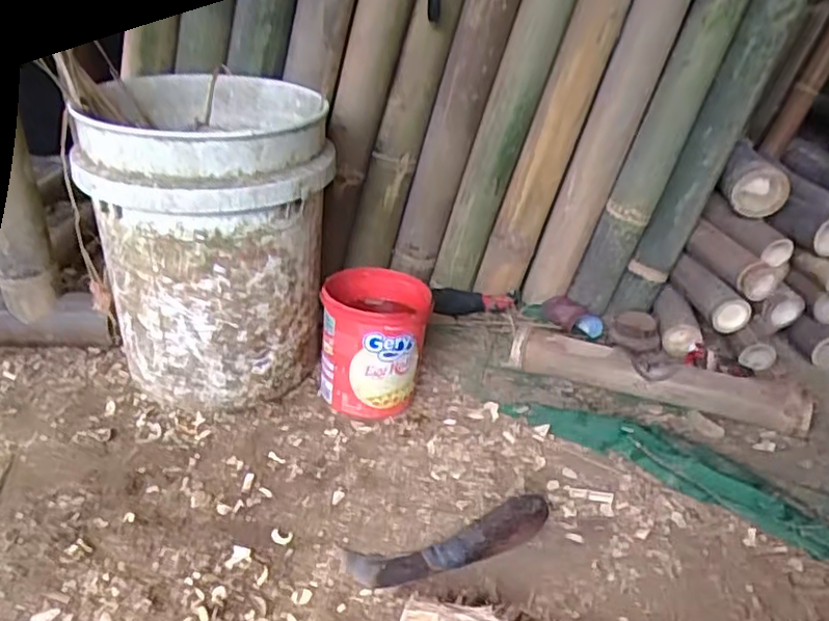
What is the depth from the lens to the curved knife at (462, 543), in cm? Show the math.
Opposite edges: (349, 574), (549, 513)
Real span across the line of sight ≈ 21.2 cm
Span in the image = √((549 - 349)² + (574 - 513)²) = 209 px
Focal length ≈ 680 px
Distance = focal length × real span / span in the image = 680 × 21.2 / 209 = 69.0 cm
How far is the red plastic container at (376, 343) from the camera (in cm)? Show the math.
Opposite edges: (376, 267), (376, 420)
Real span across the line of sight ≈ 20.6 cm
Span in the image = 420 - 267 = 153 px
Distance = focal length × real span / span in the image = 680 × 20.6 / 153 = 91.6 cm
